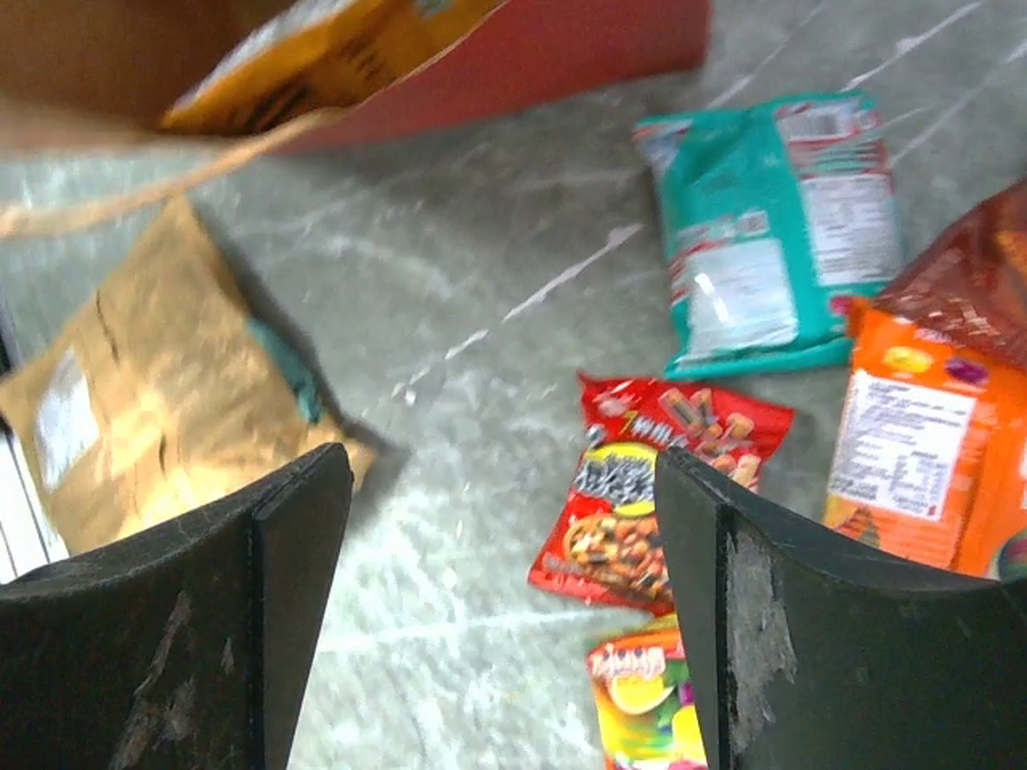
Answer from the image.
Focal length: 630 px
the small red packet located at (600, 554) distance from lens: 32.5 cm
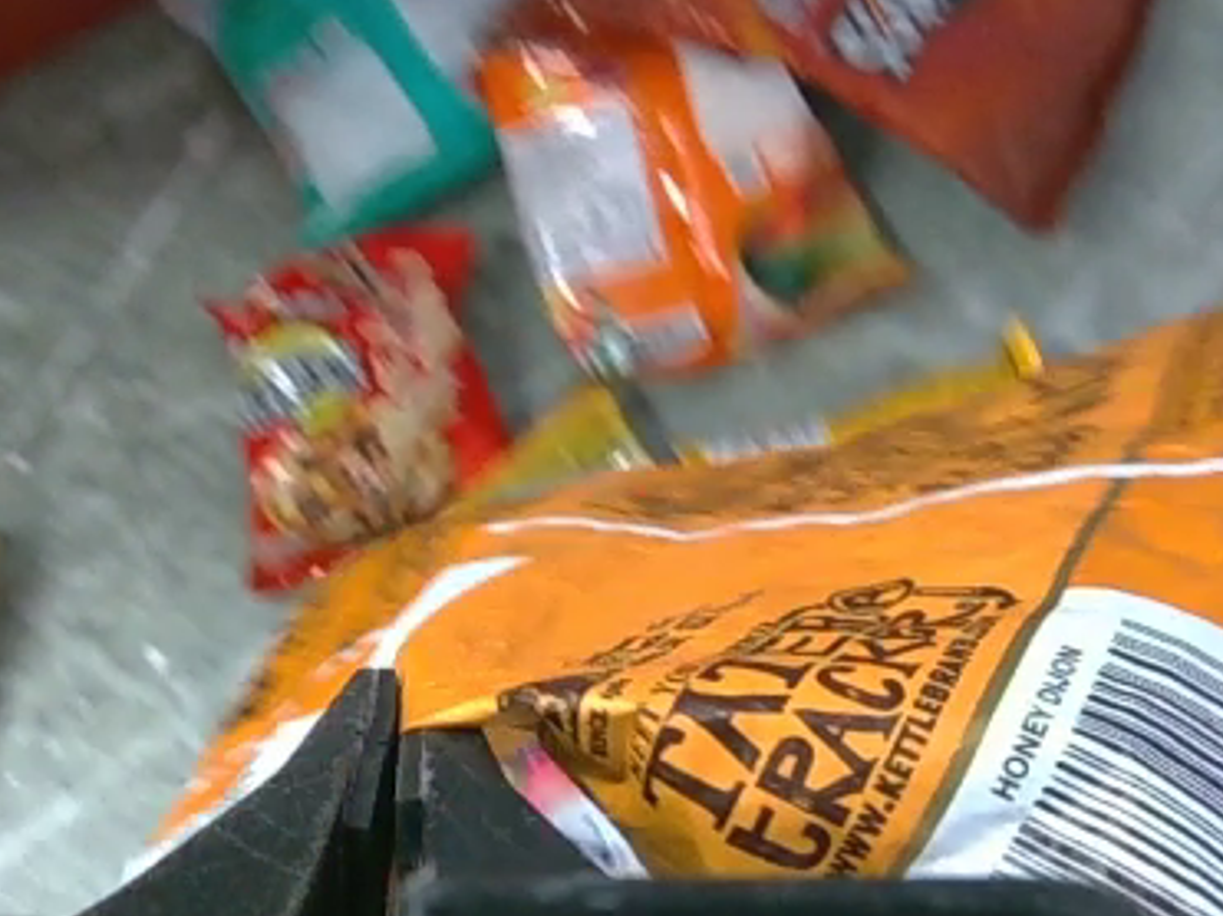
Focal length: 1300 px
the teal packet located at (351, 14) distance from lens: 52.9 cm
